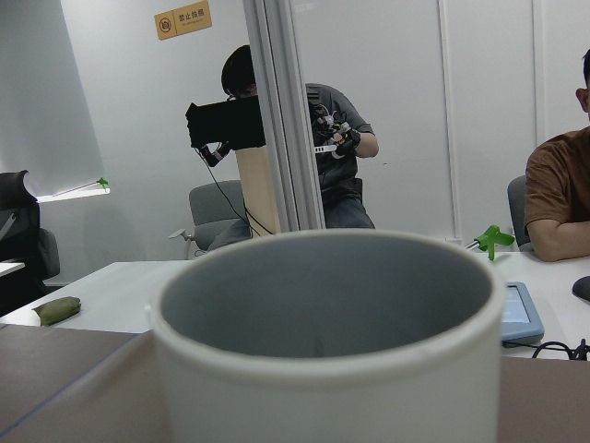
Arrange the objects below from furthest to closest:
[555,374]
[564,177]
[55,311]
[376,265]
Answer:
[55,311], [564,177], [555,374], [376,265]

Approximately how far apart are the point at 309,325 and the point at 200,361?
0.060 meters

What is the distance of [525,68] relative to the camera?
2109 mm

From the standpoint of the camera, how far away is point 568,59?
2.040 meters

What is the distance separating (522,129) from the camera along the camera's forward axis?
2.185 metres

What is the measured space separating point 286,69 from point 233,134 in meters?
0.787

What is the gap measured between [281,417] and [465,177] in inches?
97.00

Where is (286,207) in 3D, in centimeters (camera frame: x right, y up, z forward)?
(-1.4, 1.9, 61.5)

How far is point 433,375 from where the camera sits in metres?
0.071

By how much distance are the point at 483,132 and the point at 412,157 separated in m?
0.382

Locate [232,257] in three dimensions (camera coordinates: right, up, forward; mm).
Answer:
(-20, -12, 135)

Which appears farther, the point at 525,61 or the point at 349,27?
the point at 349,27

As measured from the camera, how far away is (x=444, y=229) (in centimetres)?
244.8

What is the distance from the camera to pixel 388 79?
7.637 feet

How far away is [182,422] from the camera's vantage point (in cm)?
8.7

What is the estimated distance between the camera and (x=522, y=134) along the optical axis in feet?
7.185

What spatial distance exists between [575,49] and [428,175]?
0.899 m

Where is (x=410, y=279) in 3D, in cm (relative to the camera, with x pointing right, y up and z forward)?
(3.3, -1.7, 12.3)

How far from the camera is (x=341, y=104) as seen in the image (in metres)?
1.742

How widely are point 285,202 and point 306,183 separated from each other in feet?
0.143

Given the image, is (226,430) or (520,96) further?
(520,96)

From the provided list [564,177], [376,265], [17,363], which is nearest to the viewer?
[376,265]

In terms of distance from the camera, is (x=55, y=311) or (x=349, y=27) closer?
(x=55, y=311)
